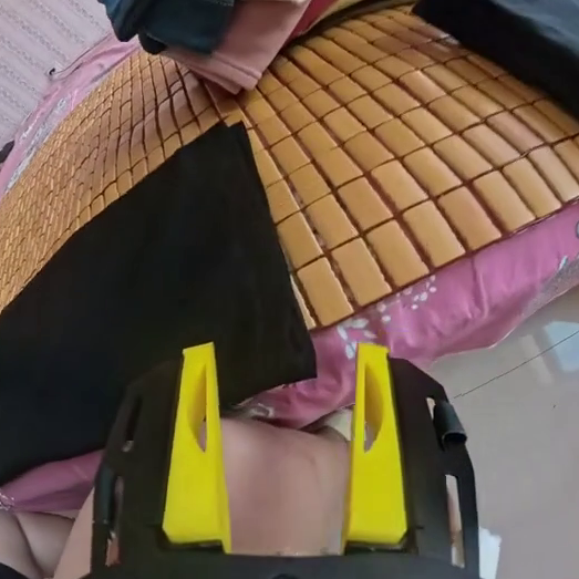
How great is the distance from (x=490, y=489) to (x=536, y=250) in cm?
69.0

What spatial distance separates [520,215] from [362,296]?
0.426ft

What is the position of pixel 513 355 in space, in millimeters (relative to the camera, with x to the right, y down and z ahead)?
(574, 147, 662)

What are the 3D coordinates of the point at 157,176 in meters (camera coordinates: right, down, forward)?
(-0.152, -0.136, 0.338)

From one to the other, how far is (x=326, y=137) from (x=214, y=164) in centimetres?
11.5

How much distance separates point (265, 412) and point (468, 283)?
184 mm

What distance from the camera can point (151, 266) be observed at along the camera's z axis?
286mm

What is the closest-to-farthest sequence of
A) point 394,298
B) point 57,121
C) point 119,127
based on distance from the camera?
point 394,298
point 119,127
point 57,121

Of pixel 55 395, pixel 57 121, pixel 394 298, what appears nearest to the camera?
pixel 394 298

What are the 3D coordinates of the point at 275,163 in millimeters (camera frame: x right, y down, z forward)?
(-13, -119, 284)

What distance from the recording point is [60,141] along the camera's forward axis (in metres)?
0.676

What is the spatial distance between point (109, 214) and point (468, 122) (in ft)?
1.318

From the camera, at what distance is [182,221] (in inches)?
11.37

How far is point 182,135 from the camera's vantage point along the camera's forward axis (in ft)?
1.212

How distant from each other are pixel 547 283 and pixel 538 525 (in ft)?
2.395

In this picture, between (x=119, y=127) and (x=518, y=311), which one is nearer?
(x=518, y=311)

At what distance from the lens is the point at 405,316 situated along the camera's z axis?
21.6 centimetres

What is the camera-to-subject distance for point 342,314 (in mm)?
207

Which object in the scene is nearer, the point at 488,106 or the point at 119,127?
the point at 488,106

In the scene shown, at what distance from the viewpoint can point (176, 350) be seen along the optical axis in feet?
0.810

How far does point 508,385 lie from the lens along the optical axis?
0.639m

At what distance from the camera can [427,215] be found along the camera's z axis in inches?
8.15

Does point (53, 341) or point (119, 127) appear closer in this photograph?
point (53, 341)
